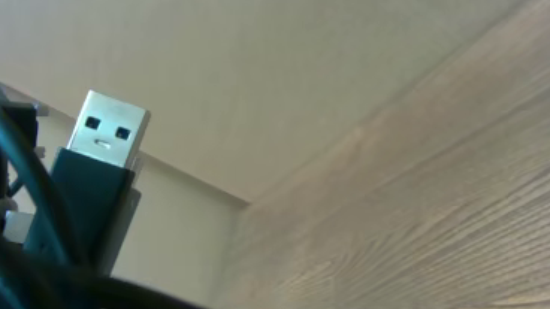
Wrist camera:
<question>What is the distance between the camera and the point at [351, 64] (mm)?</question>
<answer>733 mm</answer>
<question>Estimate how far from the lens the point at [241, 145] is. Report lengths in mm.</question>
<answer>979 mm</answer>
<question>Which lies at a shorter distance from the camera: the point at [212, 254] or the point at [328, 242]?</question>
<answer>the point at [328, 242]</answer>
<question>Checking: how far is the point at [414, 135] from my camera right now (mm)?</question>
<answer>662 mm</answer>
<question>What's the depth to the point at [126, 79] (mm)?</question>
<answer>896 mm</answer>
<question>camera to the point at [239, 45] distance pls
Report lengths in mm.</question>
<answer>759 mm</answer>
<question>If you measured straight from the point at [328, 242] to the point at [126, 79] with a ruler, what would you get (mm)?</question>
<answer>464 mm</answer>
